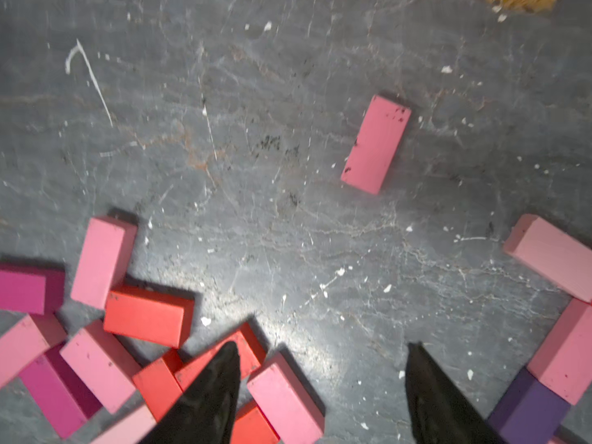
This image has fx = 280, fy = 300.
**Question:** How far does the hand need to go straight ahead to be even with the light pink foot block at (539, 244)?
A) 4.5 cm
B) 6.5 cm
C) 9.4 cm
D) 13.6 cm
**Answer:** C

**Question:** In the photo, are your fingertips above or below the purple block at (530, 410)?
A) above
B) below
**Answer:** A

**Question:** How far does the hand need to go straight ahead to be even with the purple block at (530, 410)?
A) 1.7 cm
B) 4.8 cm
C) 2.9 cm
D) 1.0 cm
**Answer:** B

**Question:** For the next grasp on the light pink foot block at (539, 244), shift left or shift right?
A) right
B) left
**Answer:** A

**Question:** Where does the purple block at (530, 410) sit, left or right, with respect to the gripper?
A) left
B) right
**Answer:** B

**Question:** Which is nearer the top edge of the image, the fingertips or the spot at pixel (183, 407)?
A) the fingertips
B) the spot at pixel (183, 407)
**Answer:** A

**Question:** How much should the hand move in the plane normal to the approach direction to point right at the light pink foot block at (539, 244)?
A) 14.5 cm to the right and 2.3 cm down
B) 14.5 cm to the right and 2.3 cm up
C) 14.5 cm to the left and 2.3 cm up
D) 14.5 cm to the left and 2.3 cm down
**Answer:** A

